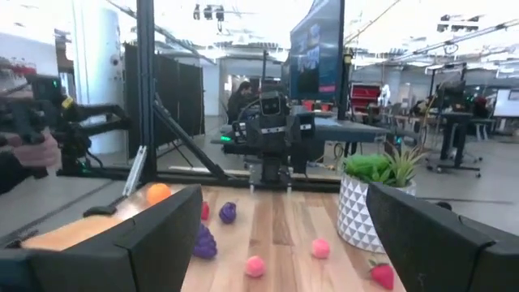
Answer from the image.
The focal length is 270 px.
Which direction, right or left, do you sweep the red strawberry near (383, 274) to get it closer to the gripper, as the camera sees it?
(A) right
(B) left
B
If a marble started at the red strawberry near (383, 274) and rolled straight toward the left edge of the photo, would it cross the photo's centre line?
(A) yes
(B) no
A
